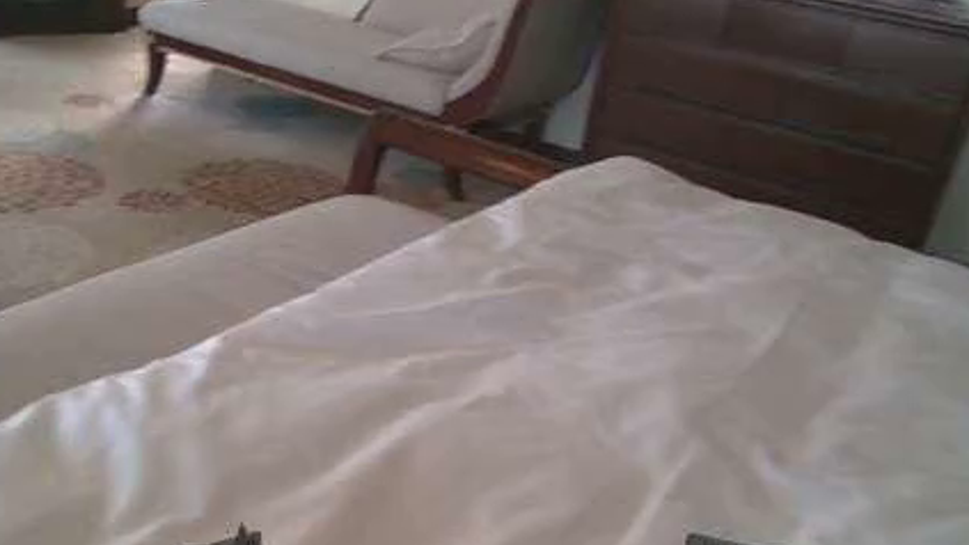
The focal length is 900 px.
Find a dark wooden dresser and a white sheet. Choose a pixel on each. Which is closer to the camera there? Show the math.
Dark wooden dresser: at (782, 88), depth ≈ 277.6 cm
White sheet: at (482, 431), depth ≈ 77.5 cm
Depths: 77.5 < 277.6
Answer: white sheet
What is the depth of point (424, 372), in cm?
85.9
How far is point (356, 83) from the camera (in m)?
3.290
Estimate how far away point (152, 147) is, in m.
3.254
